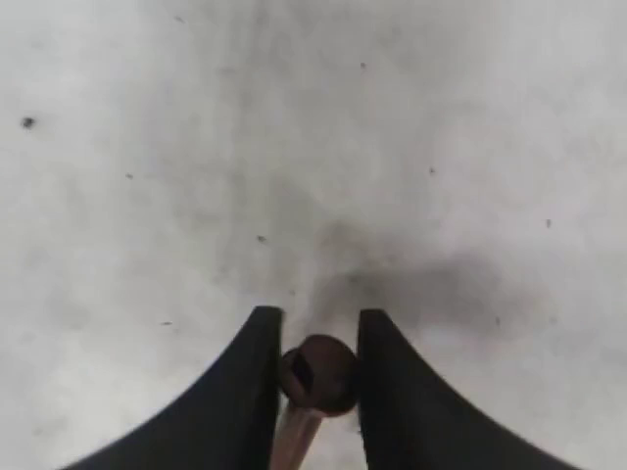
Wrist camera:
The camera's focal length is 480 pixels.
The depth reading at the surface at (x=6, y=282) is 0.168 meters.
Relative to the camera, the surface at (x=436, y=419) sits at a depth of 0.072 meters.
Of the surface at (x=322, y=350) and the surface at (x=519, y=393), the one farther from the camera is the surface at (x=519, y=393).
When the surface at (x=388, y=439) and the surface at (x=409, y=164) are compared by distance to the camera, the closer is the surface at (x=388, y=439).
